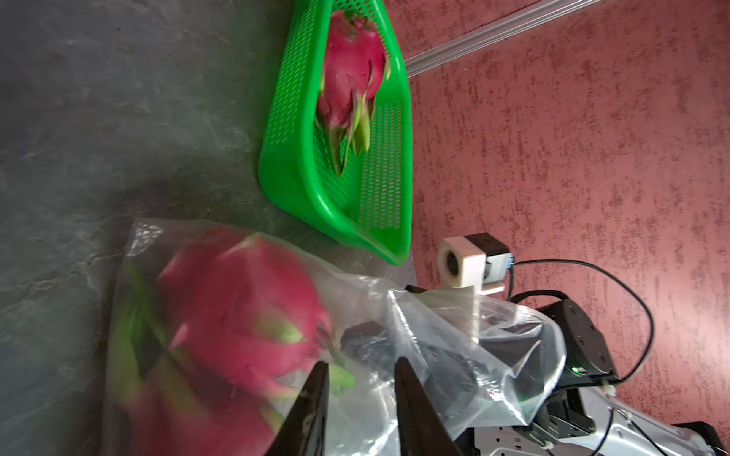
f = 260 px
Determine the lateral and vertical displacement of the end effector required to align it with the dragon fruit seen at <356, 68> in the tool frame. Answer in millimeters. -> left by 8; up by 108
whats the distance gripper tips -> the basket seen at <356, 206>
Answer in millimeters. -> 353
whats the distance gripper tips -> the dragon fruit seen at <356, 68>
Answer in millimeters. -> 320
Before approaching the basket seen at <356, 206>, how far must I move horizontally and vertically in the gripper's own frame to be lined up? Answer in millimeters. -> left by 11; down by 82
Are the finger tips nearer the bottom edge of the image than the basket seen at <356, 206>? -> yes
